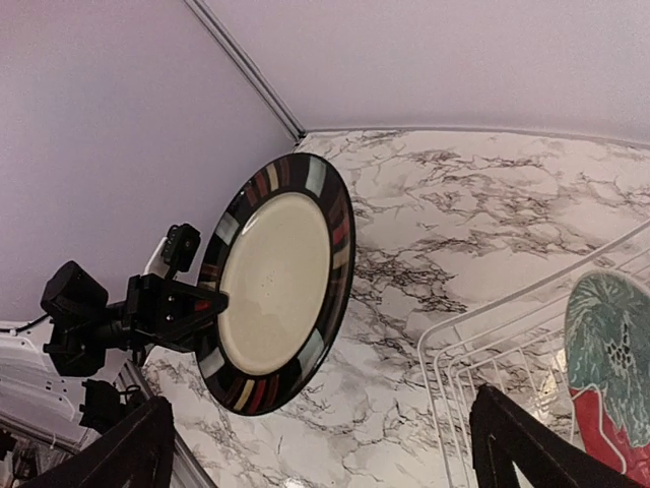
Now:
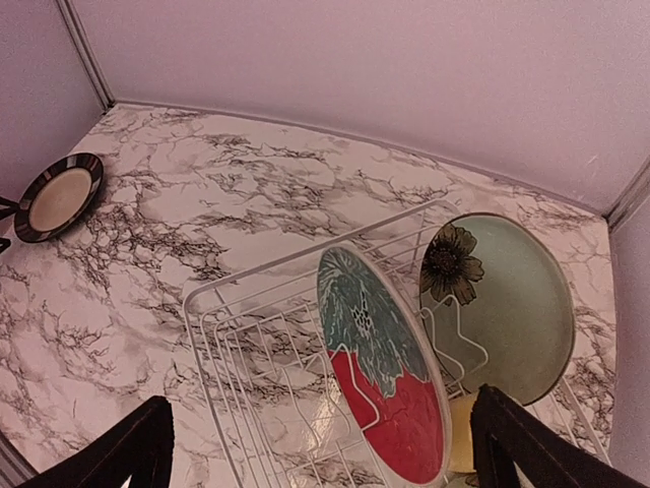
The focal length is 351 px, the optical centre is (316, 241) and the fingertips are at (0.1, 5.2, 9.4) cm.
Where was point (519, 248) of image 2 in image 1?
out of view
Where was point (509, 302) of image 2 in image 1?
out of view
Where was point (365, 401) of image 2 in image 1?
[609, 447]
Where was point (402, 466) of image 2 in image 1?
out of view
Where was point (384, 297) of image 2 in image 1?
out of view
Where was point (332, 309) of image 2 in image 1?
[581, 342]
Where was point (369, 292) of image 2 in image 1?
[635, 325]
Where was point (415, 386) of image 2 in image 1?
out of view
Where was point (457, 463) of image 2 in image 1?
out of view
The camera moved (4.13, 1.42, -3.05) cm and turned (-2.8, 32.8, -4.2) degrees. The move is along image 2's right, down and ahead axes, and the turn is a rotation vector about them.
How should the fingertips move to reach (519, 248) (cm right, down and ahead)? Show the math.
Match in image 1: out of view, so can't triangulate
Depth ~ 26.2 cm
Right of the camera ~ 17.1 cm
Down from the camera ~ 0.6 cm
Offset = (right, down, depth) - fingertips = (17.1, 0.6, 26.2) - (0.1, 5.2, 9.4) = (17.0, -4.6, 16.8) cm
Between the fingers? no
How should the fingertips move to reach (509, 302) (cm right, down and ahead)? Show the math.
Match in image 1: out of view, so can't triangulate
Depth ~ 28.6 cm
Right of the camera ~ 17.7 cm
Down from the camera ~ 5.6 cm
Offset = (right, down, depth) - fingertips = (17.7, 5.6, 28.6) - (0.1, 5.2, 9.4) = (17.6, 0.4, 19.2) cm
Between the fingers? no
